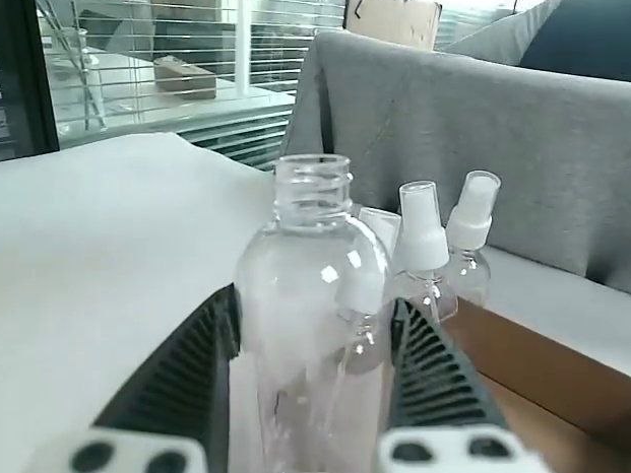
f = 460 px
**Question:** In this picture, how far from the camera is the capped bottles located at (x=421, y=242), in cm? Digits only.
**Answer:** 24.2

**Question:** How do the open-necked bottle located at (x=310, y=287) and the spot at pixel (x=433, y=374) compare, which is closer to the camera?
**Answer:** spot at pixel (x=433, y=374)

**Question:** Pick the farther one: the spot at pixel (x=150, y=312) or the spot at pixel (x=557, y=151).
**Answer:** spot at pixel (x=557, y=151)

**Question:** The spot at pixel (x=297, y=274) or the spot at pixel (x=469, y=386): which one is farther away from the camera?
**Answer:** spot at pixel (x=297, y=274)

